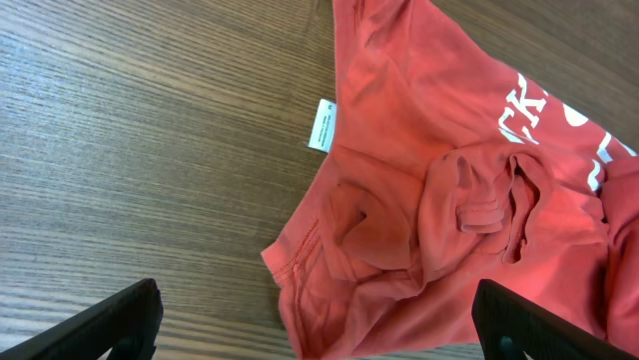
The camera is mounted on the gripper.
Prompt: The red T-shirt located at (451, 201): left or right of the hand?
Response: right

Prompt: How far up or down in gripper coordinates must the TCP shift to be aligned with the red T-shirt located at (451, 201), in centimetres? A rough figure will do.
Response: down by 4

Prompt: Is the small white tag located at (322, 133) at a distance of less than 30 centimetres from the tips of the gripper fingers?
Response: yes

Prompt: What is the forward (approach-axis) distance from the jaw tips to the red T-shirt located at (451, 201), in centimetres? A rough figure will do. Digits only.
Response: 12

